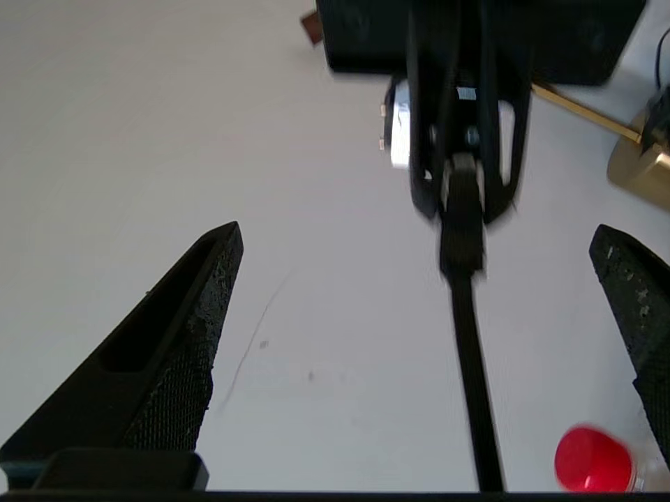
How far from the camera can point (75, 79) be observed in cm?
48.4

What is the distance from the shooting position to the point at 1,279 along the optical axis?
38.0cm

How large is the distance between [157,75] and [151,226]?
7.39 inches

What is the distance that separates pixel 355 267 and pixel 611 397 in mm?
266

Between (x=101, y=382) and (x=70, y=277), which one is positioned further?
(x=70, y=277)

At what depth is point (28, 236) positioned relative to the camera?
0.399 m

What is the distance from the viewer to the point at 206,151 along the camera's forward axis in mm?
462

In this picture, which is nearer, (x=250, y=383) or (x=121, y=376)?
(x=121, y=376)

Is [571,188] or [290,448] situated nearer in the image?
[290,448]

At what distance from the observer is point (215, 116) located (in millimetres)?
484

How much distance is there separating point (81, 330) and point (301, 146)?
26.0 centimetres

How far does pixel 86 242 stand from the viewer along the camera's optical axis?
0.402 m

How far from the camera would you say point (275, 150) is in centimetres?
47.4

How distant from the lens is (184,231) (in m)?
0.418

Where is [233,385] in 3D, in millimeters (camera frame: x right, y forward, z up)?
(-78, 361, -105)

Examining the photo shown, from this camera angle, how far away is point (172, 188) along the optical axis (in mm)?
437

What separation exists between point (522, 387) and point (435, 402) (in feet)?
0.275

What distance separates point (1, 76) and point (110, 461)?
0.548 metres

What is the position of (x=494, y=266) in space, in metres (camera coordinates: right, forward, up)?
(0.162, 0.445, -0.016)

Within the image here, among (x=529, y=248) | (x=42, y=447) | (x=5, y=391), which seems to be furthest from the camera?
(x=529, y=248)

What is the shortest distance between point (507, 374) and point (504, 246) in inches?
5.31

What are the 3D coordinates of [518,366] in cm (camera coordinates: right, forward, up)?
(16.8, 39.6, -10.5)

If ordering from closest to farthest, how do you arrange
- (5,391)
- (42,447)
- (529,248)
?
(42,447)
(5,391)
(529,248)
